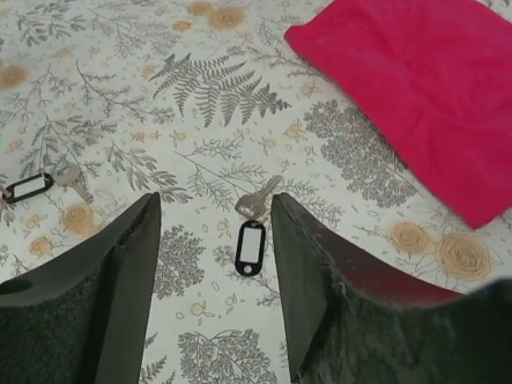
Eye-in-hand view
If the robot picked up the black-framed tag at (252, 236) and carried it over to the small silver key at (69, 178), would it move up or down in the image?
Up
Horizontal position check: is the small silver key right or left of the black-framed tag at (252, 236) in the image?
Left
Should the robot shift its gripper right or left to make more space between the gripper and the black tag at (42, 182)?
Right
